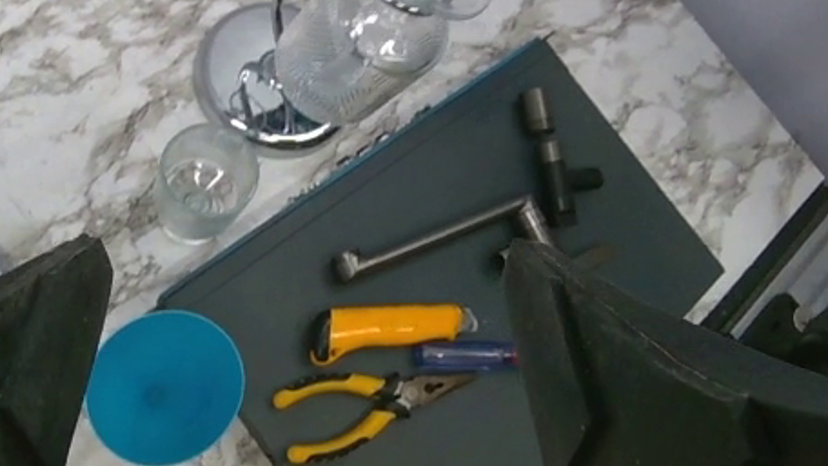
Would a sideways shift to the camera's right take the gripper toward or away from the blue cup? Answer in JSON. Answer: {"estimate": "away from"}
To grab the blue cup, should the operator jog the gripper to the left or right, as seen in the camera image? Answer in JSON. Answer: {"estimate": "left"}
